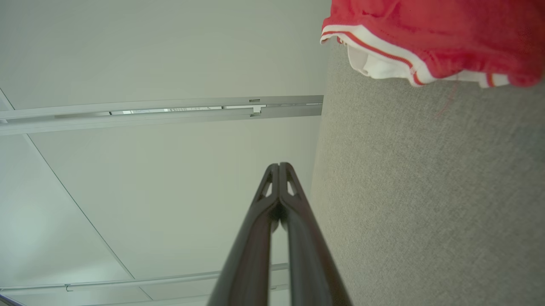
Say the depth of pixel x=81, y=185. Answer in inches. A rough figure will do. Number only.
28
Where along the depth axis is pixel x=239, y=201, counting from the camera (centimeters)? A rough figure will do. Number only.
83
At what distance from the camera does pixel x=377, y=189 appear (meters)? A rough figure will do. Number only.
0.22
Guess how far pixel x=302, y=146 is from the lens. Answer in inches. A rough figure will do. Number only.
29
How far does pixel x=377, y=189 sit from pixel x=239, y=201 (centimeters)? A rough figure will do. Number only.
68
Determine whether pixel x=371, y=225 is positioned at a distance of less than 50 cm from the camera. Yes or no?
yes
